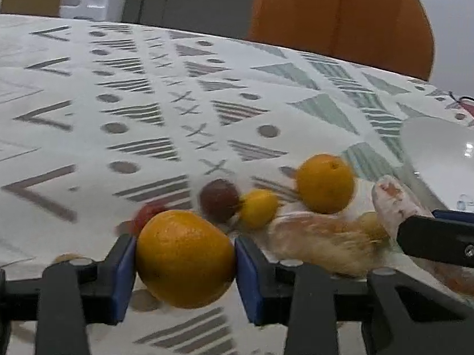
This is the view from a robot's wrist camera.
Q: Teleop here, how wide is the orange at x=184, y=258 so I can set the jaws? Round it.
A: I'd say 3 centimetres.
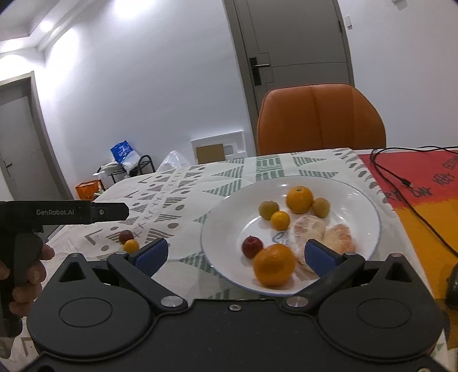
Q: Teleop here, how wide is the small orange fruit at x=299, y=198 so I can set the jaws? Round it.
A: I'd say 4 centimetres.
